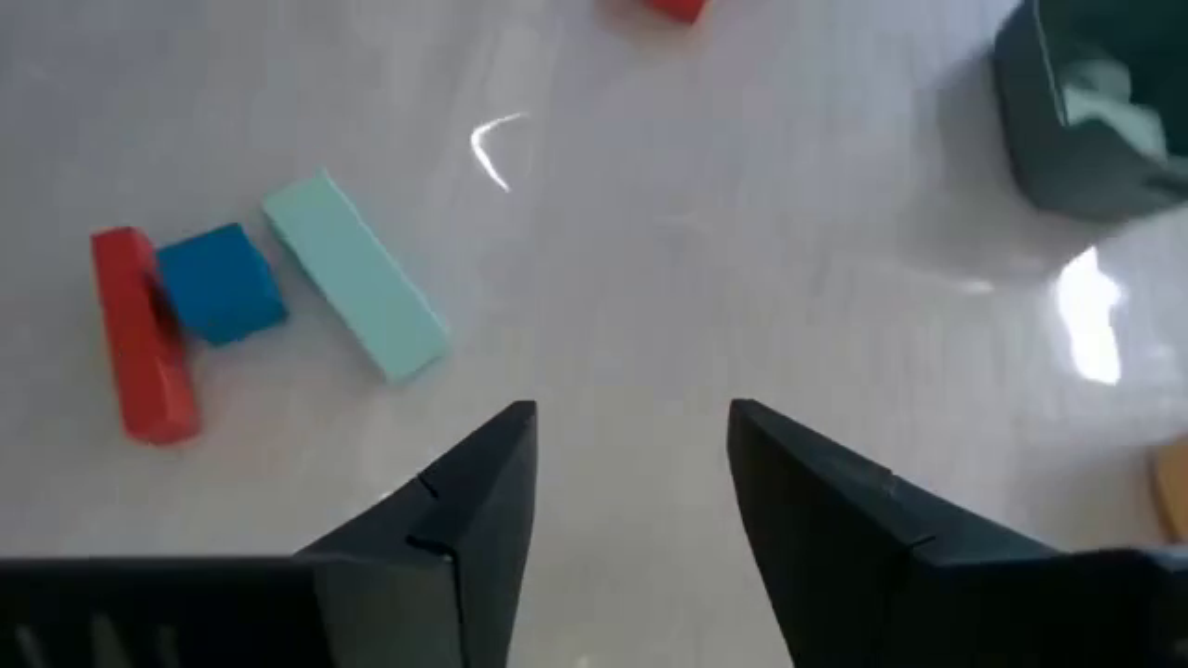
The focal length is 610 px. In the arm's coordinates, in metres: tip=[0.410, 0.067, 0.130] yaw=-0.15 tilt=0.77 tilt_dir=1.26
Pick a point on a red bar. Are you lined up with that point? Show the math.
Red bar: at (143, 334)
Going straight down, the gripper lands at: (565, 511)
Offset right in the image ≈ -0.147 m
Offset up in the image ≈ 0.050 m
Image right, in the arm's axes = (cos(yaw), sin(yaw)) = (cos(-0.15), sin(-0.15)) = (0.989, -0.149)
Image up, in the arm's axes = (-sin(yaw), cos(yaw)) = (0.149, 0.989)
Move = offset right × image right + offset up × image up = -0.147 × (0.989, -0.149) + 0.050 × (0.149, 0.989) = (-0.138, 0.071) m
Target = tip + move = (0.410, 0.067) + (-0.138, 0.071) = (0.272, 0.138) m
Distance to move = √((-0.138)² + 0.071²) = 0.155 m
Lined up (within 0.02 m)? 0.155 ≥ 0.02, so no
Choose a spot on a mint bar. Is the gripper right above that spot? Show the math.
Mint bar: at (353, 275)
Going straight down, the gripper lands at: (565, 511)
Offset right in the image ≈ -0.087 m
Offset up in the image ≈ 0.084 m
Image right, in the arm's axes = (cos(yaw), sin(yaw)) = (cos(-0.15), sin(-0.15)) = (0.989, -0.149)
Image up, in the arm's axes = (-sin(yaw), cos(yaw)) = (0.149, 0.989)
Move = offset right × image right + offset up × image up = -0.087 × (0.989, -0.149) + 0.084 × (0.149, 0.989) = (-0.074, 0.096) m
Target = tip + move = (0.410, 0.067) + (-0.074, 0.096) = (0.336, 0.163) m
Distance to move = √((-0.074)² + 0.096²) = 0.121 m
Lined up (within 0.02 m)? 0.121 ≥ 0.02, so no
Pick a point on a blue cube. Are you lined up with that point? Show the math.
Blue cube: at (219, 281)
Going straight down, the gripper lands at: (565, 511)
Offset right in the image ≈ -0.126 m
Offset up in the image ≈ 0.070 m
Image right, in the arm's axes = (cos(yaw), sin(yaw)) = (cos(-0.15), sin(-0.15)) = (0.989, -0.149)
Image up, in the arm's axes = (-sin(yaw), cos(yaw)) = (0.149, 0.989)
Move = offset right × image right + offset up × image up = -0.126 × (0.989, -0.149) + 0.070 × (0.149, 0.989) = (-0.114, 0.088) m
Target = tip + move = (0.410, 0.067) + (-0.114, 0.088) = (0.296, 0.155) m
Distance to move = √((-0.114)² + 0.088²) = 0.144 m
Lined up (within 0.02 m)? 0.144 ≥ 0.02, so no
